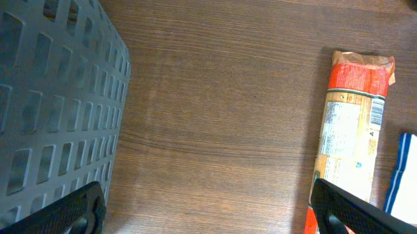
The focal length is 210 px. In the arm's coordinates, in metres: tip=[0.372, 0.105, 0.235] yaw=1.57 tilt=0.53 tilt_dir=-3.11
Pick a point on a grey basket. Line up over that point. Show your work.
Grey basket: at (53, 103)
Going straight down, the gripper lands at: (210, 149)
Error right in the picture ≈ -0.126 m
Error up in the picture ≈ 0.048 m
Picture right, in the arm's axes = (cos(yaw), sin(yaw)) = (cos(1.57), sin(1.57)) = (0.001, 1.000)
Picture up, in the arm's axes = (-sin(yaw), cos(yaw)) = (-1.000, 0.001)
Move = error right × picture right + error up × picture up = -0.126 × (0.001, 1.000) + 0.048 × (-1.000, 0.001) = (-0.048, -0.126) m
New position = tip + move = (0.372, 0.105) + (-0.048, -0.126) = (0.324, -0.021) m
Length of the move = √((-0.048)² + (-0.126)²) = 0.135 m
Lined up before moving (within 0.02 m)? 0.135 ≥ 0.02, so no
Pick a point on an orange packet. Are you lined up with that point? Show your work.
Orange packet: at (353, 136)
Going straight down, the gripper lands at: (210, 149)
Error right in the picture ≈ 0.207 m
Error up in the picture ≈ 0.024 m
Picture right, in the arm's axes = (cos(yaw), sin(yaw)) = (cos(1.57), sin(1.57)) = (0.001, 1.000)
Picture up, in the arm's axes = (-sin(yaw), cos(yaw)) = (-1.000, 0.001)
Move = error right × picture right + error up × picture up = 0.207 × (0.001, 1.000) + 0.024 × (-1.000, 0.001) = (-0.024, 0.207) m
New position = tip + move = (0.372, 0.105) + (-0.024, 0.207) = (0.348, 0.312) m
Length of the move = √((-0.024)² + 0.207²) = 0.208 m
Lined up (within 0.02 m)? 0.208 ≥ 0.02, so no
